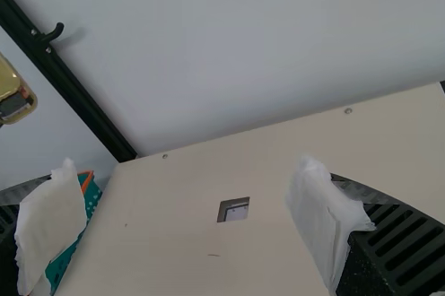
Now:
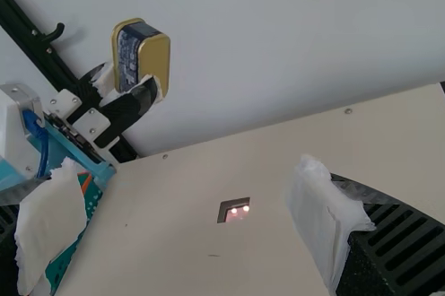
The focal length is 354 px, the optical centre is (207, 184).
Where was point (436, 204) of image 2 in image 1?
[436, 204]
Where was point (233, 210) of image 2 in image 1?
[233, 209]
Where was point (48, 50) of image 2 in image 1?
[48, 50]
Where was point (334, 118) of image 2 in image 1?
[334, 118]
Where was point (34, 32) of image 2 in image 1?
[33, 32]
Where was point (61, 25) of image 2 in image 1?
[60, 25]
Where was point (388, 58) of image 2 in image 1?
[387, 58]
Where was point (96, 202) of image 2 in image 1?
[96, 201]
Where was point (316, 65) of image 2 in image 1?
[316, 64]
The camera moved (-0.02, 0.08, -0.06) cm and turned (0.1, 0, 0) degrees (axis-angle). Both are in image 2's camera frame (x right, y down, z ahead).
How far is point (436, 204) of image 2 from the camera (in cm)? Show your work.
Same point in image 1: (436, 204)
Lens distortion: small
Corrected for the turn = (436, 204) rotated by (-0.1, 0, 0) degrees = (436, 205)
Shift in y = 205 - 204 = 1 px, too small to triangulate
Depth by eye ≈ 49.0 cm
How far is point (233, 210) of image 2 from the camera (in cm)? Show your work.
Same point in image 1: (233, 209)
Lens distortion: small
Corrected for the turn = (233, 209) rotated by (-0.1, 0, 0) degrees = (233, 210)
Shift in x = 233 - 233 = 0 px, too small to triangulate
Depth by eye ≈ 66.4 cm
